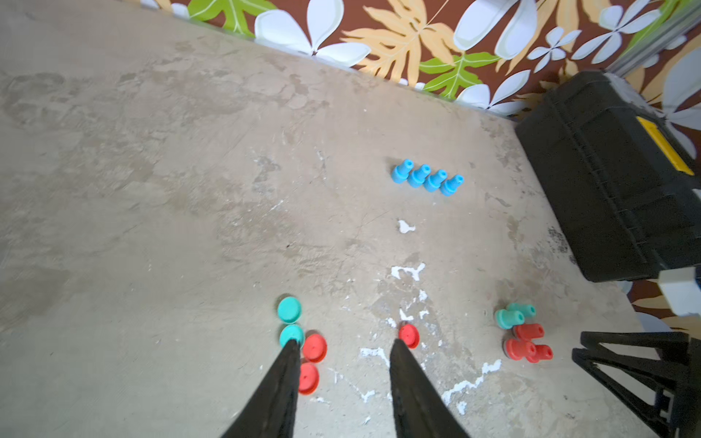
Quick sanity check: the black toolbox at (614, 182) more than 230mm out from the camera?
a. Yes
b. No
a. Yes
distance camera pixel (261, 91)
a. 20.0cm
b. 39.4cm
b. 39.4cm
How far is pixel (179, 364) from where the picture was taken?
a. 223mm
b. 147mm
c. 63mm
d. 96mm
a. 223mm
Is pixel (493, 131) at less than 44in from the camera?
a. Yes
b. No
a. Yes
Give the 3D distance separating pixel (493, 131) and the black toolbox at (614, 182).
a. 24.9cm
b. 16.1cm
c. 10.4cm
a. 24.9cm
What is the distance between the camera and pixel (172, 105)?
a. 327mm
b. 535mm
a. 327mm
